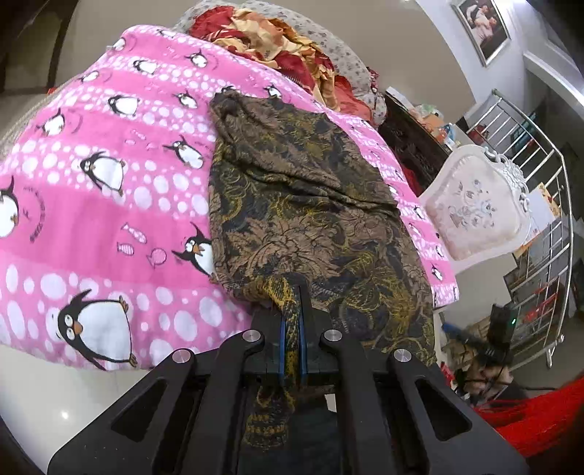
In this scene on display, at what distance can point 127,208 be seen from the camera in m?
0.151

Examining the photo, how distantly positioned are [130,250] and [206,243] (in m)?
0.068

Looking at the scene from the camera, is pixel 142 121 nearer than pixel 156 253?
No

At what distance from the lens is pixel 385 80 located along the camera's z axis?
4.348 feet

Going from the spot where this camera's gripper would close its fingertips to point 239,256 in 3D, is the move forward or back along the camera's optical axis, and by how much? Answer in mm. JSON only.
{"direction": "forward", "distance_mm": 63}

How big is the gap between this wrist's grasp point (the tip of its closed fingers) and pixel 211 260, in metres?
0.086

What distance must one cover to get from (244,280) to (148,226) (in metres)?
0.093

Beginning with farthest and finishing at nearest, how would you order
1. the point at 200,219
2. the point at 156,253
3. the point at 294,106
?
the point at 294,106, the point at 200,219, the point at 156,253

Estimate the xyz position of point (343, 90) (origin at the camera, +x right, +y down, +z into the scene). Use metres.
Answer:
(0.298, -0.824, 1.027)

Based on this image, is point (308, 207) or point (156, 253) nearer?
point (156, 253)

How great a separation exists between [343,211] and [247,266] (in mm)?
195

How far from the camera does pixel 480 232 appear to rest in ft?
2.125

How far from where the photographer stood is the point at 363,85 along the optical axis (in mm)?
1087

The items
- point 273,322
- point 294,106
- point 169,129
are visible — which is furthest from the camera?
point 294,106

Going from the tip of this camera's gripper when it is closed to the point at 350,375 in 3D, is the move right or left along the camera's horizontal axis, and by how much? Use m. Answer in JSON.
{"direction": "right", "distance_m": 0.019}

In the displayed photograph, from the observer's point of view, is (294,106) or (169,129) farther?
(294,106)

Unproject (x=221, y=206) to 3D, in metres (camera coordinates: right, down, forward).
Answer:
(-0.069, -0.032, 0.217)

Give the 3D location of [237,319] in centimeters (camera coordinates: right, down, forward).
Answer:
(-4.1, 6.3, 16.5)

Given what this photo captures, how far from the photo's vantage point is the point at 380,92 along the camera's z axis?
1428mm

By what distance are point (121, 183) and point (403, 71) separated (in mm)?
1998

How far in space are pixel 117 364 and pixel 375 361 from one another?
13.9 cm

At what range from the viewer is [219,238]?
0.194 metres

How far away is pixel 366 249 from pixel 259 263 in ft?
0.558

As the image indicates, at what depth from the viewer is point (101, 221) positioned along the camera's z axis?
0.125 m

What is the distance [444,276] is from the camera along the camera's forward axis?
50.7 centimetres

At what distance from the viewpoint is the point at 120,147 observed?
0.174 metres

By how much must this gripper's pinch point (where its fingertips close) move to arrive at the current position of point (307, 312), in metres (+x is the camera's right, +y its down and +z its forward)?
(0.008, -0.002, -0.034)
